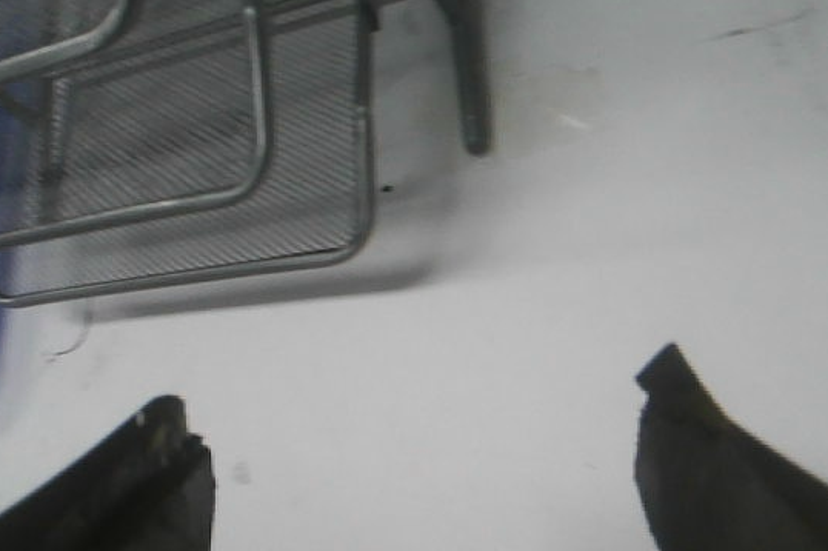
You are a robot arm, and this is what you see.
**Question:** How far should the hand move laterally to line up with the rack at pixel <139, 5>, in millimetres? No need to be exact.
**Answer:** left 75mm

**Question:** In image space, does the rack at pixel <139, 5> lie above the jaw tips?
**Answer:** yes

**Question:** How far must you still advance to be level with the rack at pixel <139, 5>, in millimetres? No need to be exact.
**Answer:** 117mm

